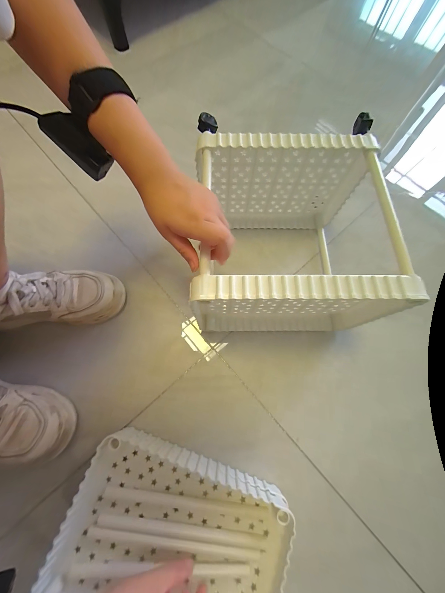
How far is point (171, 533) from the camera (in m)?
0.296
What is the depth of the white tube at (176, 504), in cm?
30.9
